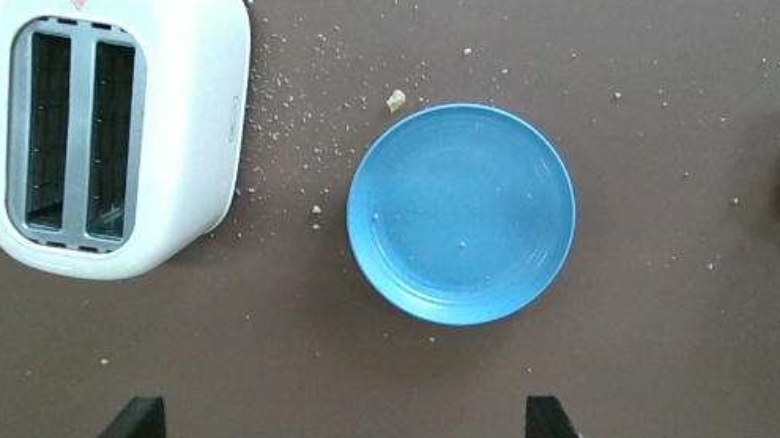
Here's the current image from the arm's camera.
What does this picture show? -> A white two-slot toaster and a round blue plate sit on a brown surface scattered with crumbs, with dark gripper tips at the bottom edge.
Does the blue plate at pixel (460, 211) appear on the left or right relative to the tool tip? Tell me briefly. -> Should be right.
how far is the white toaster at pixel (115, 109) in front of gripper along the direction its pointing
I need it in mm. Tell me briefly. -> The white toaster at pixel (115, 109) is 254 millimetres ahead.
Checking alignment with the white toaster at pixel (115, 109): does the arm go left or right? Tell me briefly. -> Going by the photo, left.
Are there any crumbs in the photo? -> Yes, there are crumbs scattered around.
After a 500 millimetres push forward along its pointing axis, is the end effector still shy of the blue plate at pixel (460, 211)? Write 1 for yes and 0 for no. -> 0
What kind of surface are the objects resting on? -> A plain brown surface
